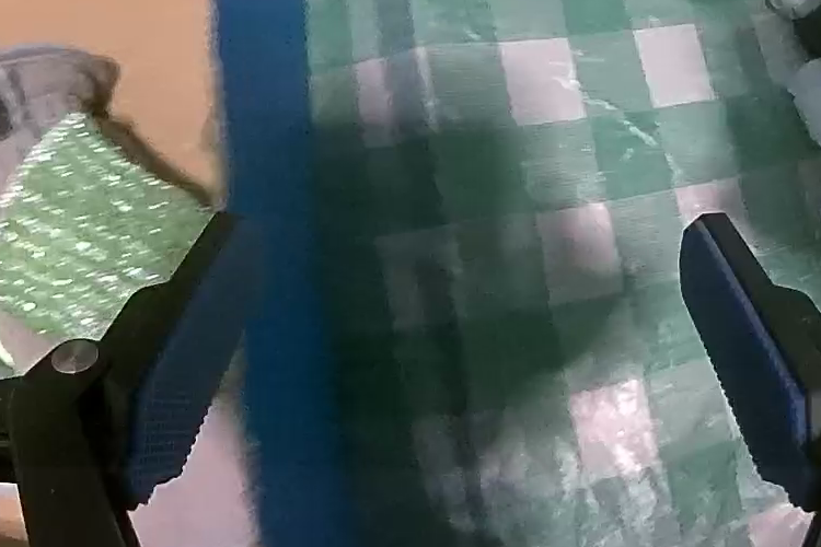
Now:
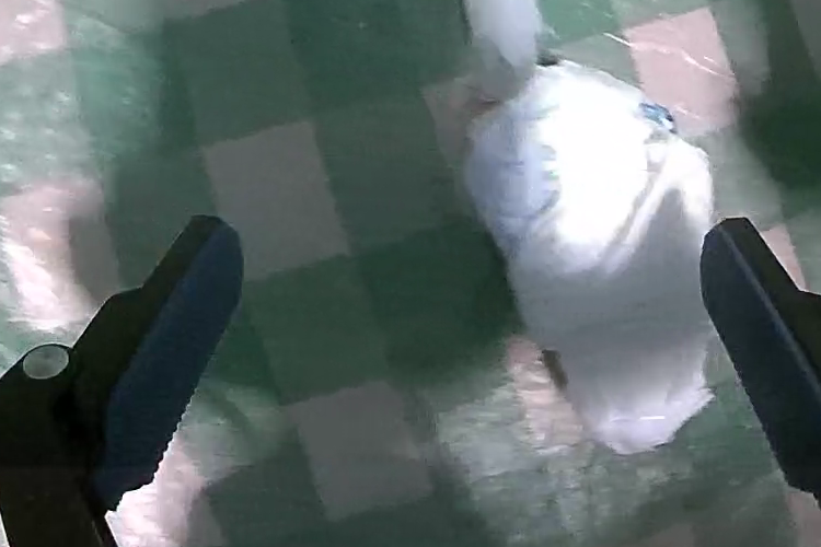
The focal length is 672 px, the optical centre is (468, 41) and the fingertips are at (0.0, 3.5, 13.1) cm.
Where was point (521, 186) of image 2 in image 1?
out of view
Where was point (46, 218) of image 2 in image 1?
[575, 225]
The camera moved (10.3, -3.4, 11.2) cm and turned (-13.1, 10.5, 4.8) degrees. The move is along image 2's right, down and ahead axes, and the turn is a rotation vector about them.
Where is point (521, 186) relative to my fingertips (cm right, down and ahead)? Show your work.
Match in image 1: out of view, so can't triangulate
Depth by eye: about 13.9 cm
Right of the camera = (x - centre x) * depth / focal length = (521 - 468) * 13.9 / 672 = 1.1 cm
Down from the camera = (y - centre y) * depth / focal length = (186 - 41) * 13.9 / 672 = 3.0 cm
Offset = (right, down, depth) - fingertips = (1.1, 3.0, 13.9) - (0.0, 3.5, 13.1) = (1.1, -0.5, 0.8) cm
If I closed now, would that point be between the fingertips? maybe
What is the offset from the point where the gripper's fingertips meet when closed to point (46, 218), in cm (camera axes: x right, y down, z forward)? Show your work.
Match in image 1: (575, 225)
Lens distortion: too large to triangulate
Depth by eye: about 14.2 cm
Right of the camera: about -10.7 cm
Down from the camera: about 4.5 cm
Offset = (right, down, depth) - fingertips = (-10.7, 4.5, 14.2) - (0.0, 3.5, 13.1) = (-10.7, 1.0, 1.1) cm
If I closed now, would that point be between the fingertips? no
